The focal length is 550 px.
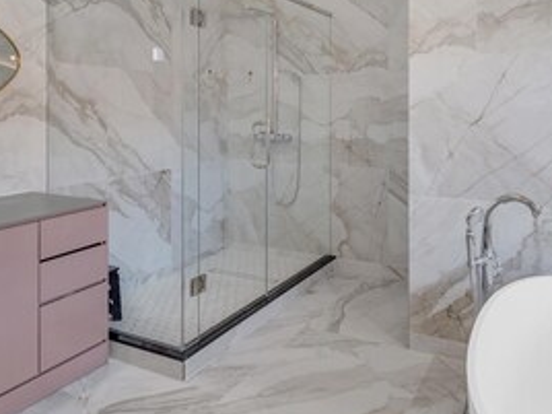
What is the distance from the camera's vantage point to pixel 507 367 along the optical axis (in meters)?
2.09

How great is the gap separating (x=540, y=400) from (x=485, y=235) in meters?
0.69

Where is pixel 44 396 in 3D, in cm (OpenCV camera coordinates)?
(-100, 79, 250)

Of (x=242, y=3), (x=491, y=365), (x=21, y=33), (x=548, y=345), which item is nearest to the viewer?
(x=491, y=365)

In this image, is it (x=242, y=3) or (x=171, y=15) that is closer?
(x=171, y=15)

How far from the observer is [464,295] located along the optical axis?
2.93 m

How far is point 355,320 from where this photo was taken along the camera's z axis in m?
3.48

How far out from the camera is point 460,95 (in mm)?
2743

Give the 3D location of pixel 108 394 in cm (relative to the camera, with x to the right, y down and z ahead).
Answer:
(-75, 81, 260)

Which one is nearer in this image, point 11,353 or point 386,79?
point 11,353

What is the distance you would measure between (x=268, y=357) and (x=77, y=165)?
1.44 metres

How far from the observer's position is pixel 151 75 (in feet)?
9.56

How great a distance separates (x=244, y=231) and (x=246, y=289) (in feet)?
1.20

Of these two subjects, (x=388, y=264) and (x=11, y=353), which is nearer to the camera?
(x=11, y=353)

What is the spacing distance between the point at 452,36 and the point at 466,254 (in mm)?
1091

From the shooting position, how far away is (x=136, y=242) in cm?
316

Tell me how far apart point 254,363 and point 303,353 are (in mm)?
280

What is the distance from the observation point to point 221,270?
343 centimetres

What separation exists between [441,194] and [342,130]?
1.44 m

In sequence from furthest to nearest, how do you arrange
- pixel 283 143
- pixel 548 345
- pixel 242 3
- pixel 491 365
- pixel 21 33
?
pixel 283 143 > pixel 242 3 > pixel 21 33 > pixel 548 345 > pixel 491 365

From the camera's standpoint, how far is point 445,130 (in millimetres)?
2808

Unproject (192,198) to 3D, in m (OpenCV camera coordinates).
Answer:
(-0.47, -0.07, 3.07)

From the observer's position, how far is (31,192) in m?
2.93
